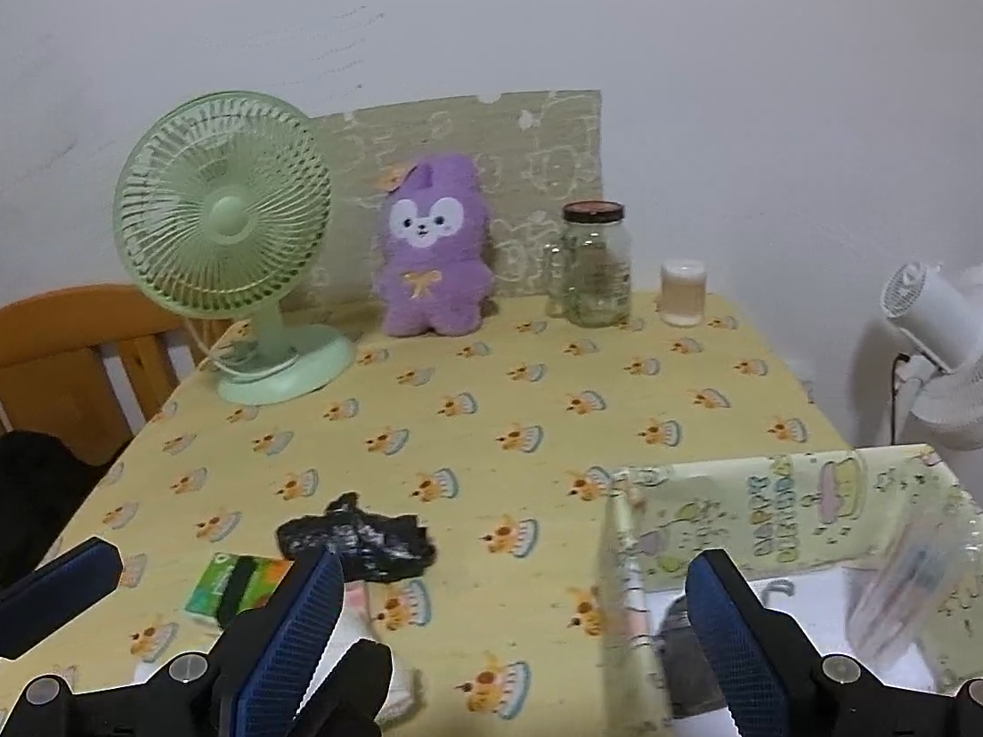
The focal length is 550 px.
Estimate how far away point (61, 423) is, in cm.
80.4
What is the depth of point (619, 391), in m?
0.51
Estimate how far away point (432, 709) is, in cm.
25.4
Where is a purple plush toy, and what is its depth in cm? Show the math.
Location: (434, 262)
Endpoints: (381, 246), (486, 244)
Size in pixels = sqrt((486 - 381)**2 + (246 - 244)**2) = 105 px
Real size ~ 12.5 cm
Distance = focal length * real size / size in pixels = 550 * 12.5 / 105 = 65.5 cm
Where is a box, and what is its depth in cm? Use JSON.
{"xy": [785, 506], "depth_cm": 26.0}
